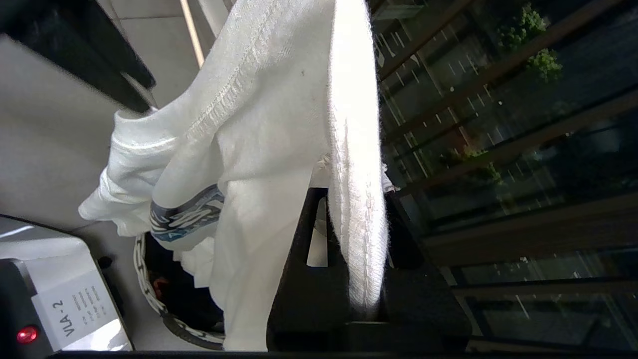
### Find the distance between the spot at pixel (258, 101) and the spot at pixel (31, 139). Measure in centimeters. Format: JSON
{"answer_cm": 90.0}

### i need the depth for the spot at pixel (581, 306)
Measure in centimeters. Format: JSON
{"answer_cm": 54.3}

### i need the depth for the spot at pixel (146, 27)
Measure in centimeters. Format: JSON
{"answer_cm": 103.6}

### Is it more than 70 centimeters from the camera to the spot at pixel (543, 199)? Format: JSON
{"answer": false}

